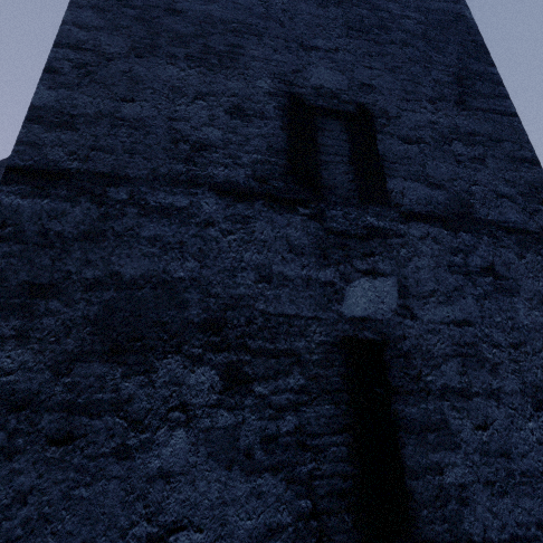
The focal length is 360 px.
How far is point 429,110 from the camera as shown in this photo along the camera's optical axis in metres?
2.65

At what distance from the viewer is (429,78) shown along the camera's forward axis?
283 cm

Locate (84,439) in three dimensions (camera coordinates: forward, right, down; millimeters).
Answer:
(1321, -690, 623)

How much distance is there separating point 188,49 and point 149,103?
1.90ft

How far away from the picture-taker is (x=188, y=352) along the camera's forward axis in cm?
153

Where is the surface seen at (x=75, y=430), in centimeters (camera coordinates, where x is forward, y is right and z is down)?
(133, -73, 59)

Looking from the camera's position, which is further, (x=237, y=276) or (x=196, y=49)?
(x=196, y=49)

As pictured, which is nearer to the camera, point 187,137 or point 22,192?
point 22,192

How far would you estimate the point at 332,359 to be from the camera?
1.65 m

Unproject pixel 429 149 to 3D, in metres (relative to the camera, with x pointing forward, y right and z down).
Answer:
(2.45, 1.09, -0.84)

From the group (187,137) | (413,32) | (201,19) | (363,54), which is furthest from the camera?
(413,32)

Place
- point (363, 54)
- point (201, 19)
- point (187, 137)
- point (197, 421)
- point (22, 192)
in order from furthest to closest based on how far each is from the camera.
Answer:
point (363, 54) > point (201, 19) > point (187, 137) > point (22, 192) > point (197, 421)

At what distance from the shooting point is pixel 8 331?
4.70 ft

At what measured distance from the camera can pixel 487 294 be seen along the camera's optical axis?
1997 mm

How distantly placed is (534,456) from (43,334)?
7.35 feet

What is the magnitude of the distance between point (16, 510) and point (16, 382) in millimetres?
427

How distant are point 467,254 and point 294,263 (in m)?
1.08

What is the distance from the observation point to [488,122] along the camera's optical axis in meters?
2.73

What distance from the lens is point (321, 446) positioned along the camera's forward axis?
4.82ft

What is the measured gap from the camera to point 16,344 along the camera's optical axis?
1417 millimetres

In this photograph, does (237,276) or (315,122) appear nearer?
(237,276)

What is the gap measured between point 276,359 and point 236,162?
1.13m

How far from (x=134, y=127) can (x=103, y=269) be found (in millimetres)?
884
